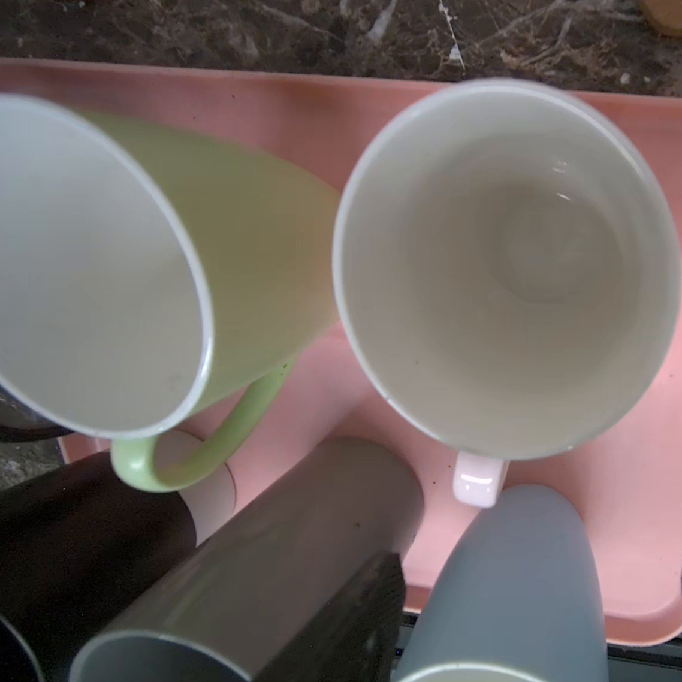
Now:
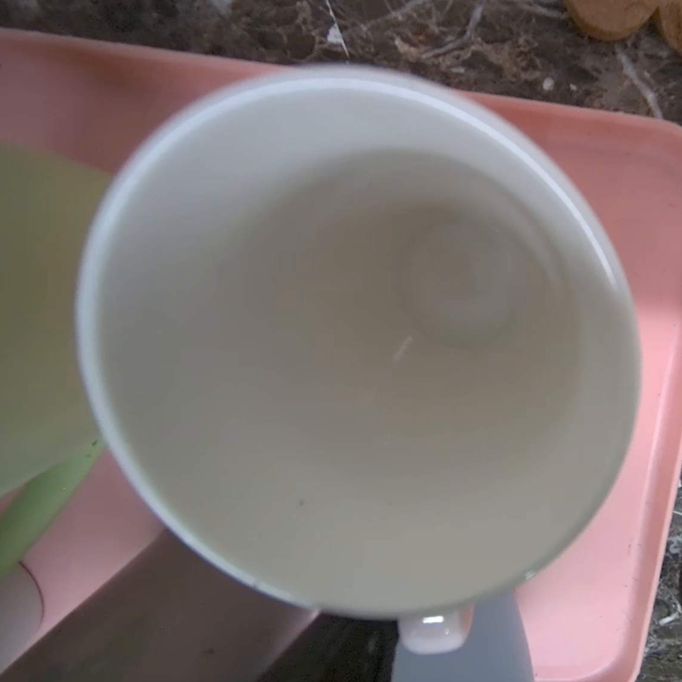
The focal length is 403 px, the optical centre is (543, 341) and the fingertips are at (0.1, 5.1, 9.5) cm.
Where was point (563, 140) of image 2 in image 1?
[636, 124]
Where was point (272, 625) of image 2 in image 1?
[402, 512]
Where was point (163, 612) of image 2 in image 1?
[327, 493]
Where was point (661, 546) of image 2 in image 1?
out of view
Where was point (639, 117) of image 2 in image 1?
out of view
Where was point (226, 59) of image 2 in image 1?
[379, 79]
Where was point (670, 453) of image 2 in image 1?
out of view
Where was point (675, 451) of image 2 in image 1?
out of view
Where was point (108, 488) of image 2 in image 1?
[290, 405]
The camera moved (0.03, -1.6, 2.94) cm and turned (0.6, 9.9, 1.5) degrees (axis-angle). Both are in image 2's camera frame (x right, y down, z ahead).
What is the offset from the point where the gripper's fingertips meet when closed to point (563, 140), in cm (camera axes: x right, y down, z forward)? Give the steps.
Same point in image 1: (636, 124)
Lens distortion: small
With the camera's turn undone = (636, 124) rotated by (-0.6, -9.9, -1.5) degrees = (559, 133)
Parallax in y = 133 - 140 = -7 px, too small to triangulate
Depth ~ 14.4 cm
Right of the camera ~ 0.7 cm
Down from the camera ~ -6.7 cm
Offset = (right, down, depth) - fingertips = (0.7, -6.7, 14.4) - (0.1, 5.1, 9.5) = (0.6, -11.8, 4.9) cm
Would closing now pinch that exact spot? no
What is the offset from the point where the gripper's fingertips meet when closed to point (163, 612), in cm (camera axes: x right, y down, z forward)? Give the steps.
Same point in image 1: (327, 493)
Lens distortion: small
With the camera's turn undone = (327, 493) rotated by (-0.6, -9.9, -1.5) degrees = (231, 524)
Parallax in y = 524 - 612 = -88 px
Pixels from centre = 524 - 341 = 183 px
Depth = (focal length * move down - pixels from centre * move ahead) / parallax = (403 * (-1.6) - 183 * 2.94) / (-88) = (-644.8 - 538.02) / (-88) = -1182.82 / (-88) = 13.4 cm
Right of the camera ~ -12.7 cm
Down from the camera ~ 8.4 cm
Offset = (right, down, depth) - fingertips = (-12.7, 8.4, 13.4) - (0.1, 5.1, 9.5) = (-12.8, 3.3, 3.9) cm
Would closing now pinch that exact spot? no
